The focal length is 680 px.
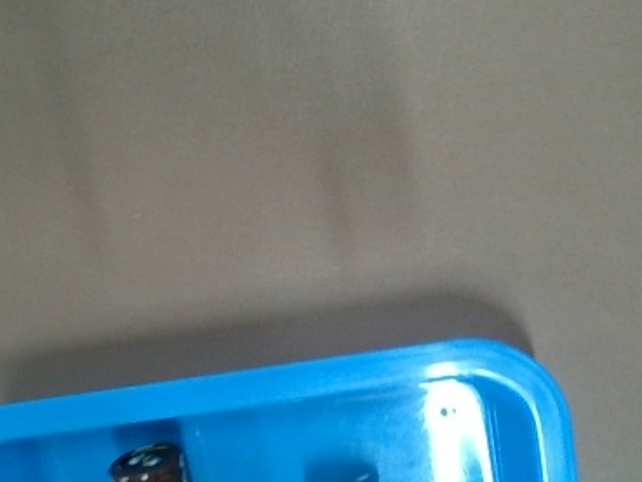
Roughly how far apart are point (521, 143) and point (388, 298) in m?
0.077

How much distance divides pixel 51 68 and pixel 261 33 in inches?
3.32

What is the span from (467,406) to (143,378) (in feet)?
0.439

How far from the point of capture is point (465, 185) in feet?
0.864

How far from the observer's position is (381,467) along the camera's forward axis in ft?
0.908

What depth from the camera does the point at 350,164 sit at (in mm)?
264

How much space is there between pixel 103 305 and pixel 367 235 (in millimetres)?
112

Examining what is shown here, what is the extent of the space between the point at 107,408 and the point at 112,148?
10.1cm

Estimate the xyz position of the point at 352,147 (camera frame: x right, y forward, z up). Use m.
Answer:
(0.012, 0.263, 0.036)

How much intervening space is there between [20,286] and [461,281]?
0.594 feet

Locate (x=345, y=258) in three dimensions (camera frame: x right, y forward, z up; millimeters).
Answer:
(9, 268, -7)

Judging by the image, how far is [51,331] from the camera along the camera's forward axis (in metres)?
0.276

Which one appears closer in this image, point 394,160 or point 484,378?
point 484,378

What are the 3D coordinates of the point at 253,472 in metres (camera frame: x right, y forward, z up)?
(-0.029, 0.279, -0.098)

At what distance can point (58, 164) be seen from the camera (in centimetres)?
26.8

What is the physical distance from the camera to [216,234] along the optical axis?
0.269m

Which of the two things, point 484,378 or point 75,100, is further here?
point 75,100

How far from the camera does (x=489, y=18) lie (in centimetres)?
25.6

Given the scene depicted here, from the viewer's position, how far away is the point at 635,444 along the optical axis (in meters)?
0.273

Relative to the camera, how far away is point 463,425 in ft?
0.896
